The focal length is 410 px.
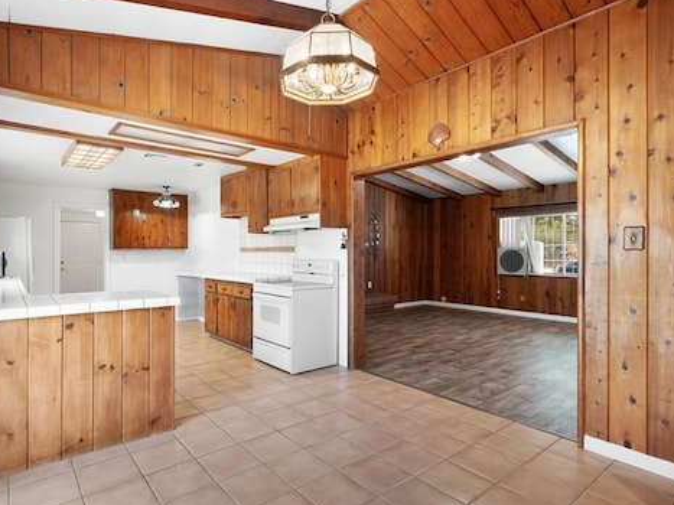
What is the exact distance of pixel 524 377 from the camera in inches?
168

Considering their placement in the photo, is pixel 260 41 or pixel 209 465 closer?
pixel 209 465

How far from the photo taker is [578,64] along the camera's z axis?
2788 millimetres

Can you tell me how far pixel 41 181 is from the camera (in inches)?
226

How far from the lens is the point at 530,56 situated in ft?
9.85

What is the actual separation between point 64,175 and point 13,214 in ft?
4.84

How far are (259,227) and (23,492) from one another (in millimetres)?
3558

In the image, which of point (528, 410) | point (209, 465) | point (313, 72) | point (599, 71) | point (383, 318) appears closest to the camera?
point (313, 72)

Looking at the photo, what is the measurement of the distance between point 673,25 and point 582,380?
209cm

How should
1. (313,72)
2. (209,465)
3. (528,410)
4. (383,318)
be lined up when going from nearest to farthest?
1. (313,72)
2. (209,465)
3. (528,410)
4. (383,318)

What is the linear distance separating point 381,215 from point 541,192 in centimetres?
295

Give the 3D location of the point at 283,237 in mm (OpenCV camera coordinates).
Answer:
(-733, -201, 5396)

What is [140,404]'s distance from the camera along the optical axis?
2.54 metres

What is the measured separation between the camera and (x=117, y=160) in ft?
15.0

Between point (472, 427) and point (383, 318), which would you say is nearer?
point (472, 427)

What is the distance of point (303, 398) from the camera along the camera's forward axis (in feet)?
11.1

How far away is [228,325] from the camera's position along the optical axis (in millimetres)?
5188

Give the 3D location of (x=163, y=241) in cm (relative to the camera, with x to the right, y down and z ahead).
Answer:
(-314, -19, 706)

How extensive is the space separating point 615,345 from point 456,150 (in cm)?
170

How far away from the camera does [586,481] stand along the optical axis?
2.37 meters

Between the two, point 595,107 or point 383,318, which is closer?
point 595,107

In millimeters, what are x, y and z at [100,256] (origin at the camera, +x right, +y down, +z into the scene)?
(-4302, 65, 6976)

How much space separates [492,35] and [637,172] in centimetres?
131
